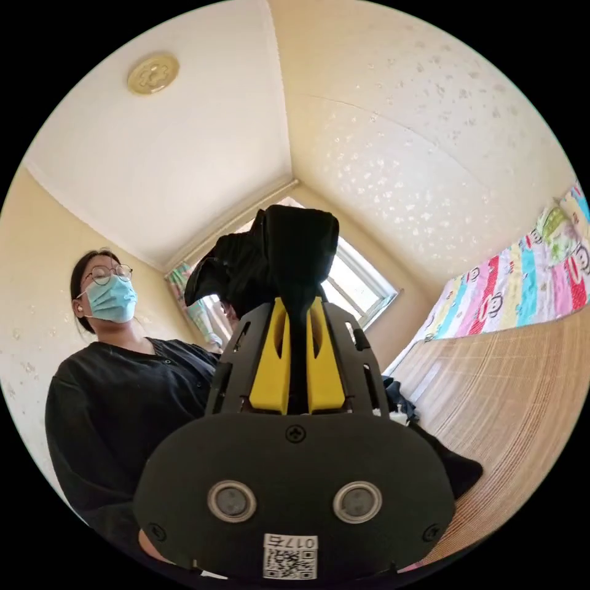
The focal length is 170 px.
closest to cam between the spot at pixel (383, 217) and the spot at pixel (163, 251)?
The spot at pixel (383, 217).
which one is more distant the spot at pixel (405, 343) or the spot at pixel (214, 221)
The spot at pixel (214, 221).
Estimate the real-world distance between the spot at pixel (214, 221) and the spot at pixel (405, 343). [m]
Around 3.04 m.
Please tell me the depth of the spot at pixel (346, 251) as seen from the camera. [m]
Around 2.20 m.
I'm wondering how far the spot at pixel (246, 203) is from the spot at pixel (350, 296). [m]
Around 2.04 m.
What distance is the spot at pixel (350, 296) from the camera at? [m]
Around 2.13 m.
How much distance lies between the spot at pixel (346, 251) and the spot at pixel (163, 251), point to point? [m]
Around 2.66 m.
